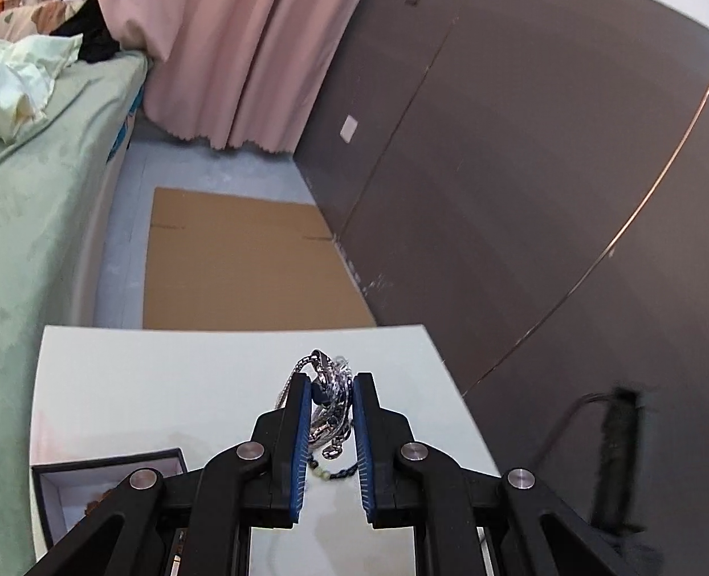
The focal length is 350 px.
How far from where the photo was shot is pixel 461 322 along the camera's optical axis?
82.2 centimetres

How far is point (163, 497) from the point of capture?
61mm

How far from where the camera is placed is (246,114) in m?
1.343

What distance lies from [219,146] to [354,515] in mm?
1552

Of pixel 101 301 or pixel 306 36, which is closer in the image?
pixel 101 301

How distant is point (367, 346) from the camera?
392mm

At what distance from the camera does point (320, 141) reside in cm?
146.3

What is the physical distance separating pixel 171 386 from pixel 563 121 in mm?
800

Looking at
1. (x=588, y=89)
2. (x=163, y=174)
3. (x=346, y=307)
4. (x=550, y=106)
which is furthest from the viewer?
(x=163, y=174)

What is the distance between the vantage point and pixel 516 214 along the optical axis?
0.696 metres

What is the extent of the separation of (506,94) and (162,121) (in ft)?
4.440

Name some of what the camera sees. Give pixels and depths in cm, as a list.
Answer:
- black jewelry box (59, 489): 14.8 cm
- white table (154, 382): 25.4 cm

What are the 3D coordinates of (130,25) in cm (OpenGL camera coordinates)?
(-74.0, 91.3, -75.8)

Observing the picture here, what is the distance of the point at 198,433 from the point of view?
244 mm

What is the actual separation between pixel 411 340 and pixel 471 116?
25.90 inches

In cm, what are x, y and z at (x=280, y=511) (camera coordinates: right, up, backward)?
(-1.5, -4.8, -6.3)

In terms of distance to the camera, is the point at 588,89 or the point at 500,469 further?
the point at 500,469

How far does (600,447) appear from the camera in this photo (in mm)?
492
